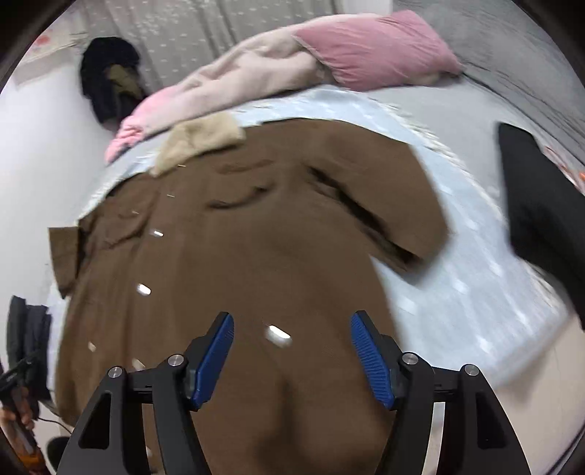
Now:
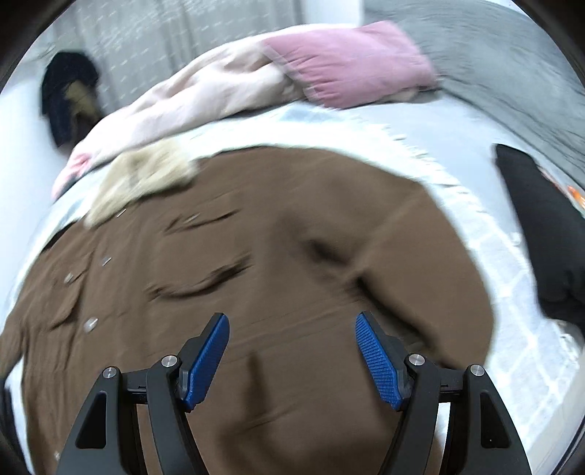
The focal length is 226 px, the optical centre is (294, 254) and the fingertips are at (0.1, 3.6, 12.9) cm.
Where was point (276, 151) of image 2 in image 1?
[306, 121]
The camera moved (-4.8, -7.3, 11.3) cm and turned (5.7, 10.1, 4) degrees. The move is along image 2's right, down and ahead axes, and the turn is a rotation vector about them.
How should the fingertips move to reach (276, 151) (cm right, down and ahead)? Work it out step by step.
Match in image 1: (306, 121)
Lens distortion: too large to triangulate
Depth ≈ 29.9 cm
Right of the camera ≈ -2.6 cm
Down from the camera ≈ -14.8 cm
Offset = (right, down, depth) - fingertips = (-2.6, -14.8, 29.9) - (0.1, 3.6, 12.9) = (-2.7, -18.4, 17.0) cm
Between the fingers? no
